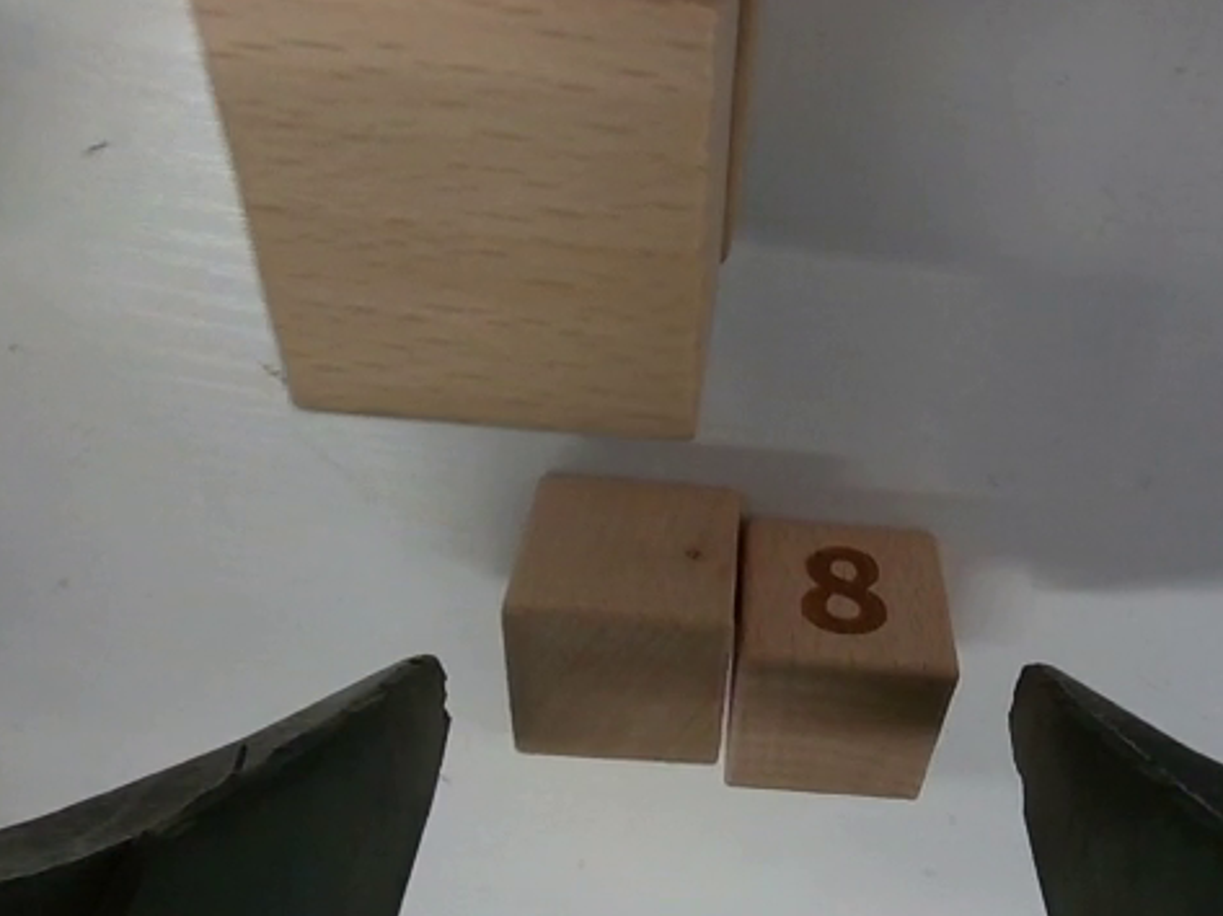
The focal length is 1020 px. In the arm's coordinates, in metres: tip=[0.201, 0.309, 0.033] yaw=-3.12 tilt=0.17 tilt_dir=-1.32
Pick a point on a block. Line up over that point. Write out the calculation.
Block: pixel (849, 668)
Where the gripper would land: (726, 687)
Gap right in the image ≈ 0.017 m
Gap up in the image ≈ 0.012 m
Image right, in the arm's axes = (cos(yaw), sin(yaw)) = (cos(-3.12), sin(-3.12)) = (-1.000, -0.022)
Image up, in the arm's axes = (-sin(yaw), cos(yaw)) = (0.022, -1.000)
Move = gap right · image right + gap up · image up = 0.017 · (-1.000, -0.022) + 0.012 · (0.022, -1.000) = (-0.017, -0.012) m
Goal = tip + move = (0.201, 0.309) + (-0.017, -0.012) = (0.184, 0.297) m
Length of the move = √((-0.017)² + (-0.012)²) = 0.021 m
Already lined up (within 0.02 m)? 0.021 ≥ 0.02, so no
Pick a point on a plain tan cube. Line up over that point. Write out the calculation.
Plain tan cube: pixel (479, 153)
Where the gripper would land: (726, 687)
Gap right in the image ≈ -0.010 m
Gap up in the image ≈ 0.090 m
Image right, in the arm's axes = (cos(yaw), sin(yaw)) = (cos(-3.12), sin(-3.12)) = (-1.000, -0.022)
Image up, in the arm's axes = (-sin(yaw), cos(yaw)) = (0.022, -1.000)
Move = gap right · image right + gap up · image up = -0.010 · (-1.000, -0.022) + 0.090 · (0.022, -1.000) = (0.012, -0.090) m
Goal = tip + move = (0.201, 0.309) + (0.012, -0.090) = (0.213, 0.219) m
Length of the move = √(0.012² + (-0.090)²) = 0.091 m
Already lined up (within 0.02 m)? 0.091 ≥ 0.02, so no
